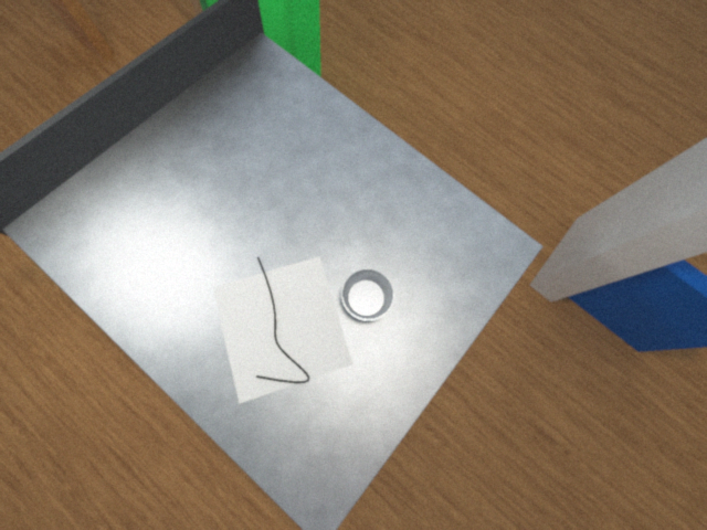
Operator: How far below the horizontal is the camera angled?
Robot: 73°
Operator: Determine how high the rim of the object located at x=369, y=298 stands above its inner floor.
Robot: 0.045 m
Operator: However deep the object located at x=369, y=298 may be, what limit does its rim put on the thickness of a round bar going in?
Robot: 0.134 m
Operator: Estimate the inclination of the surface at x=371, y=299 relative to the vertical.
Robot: 90°
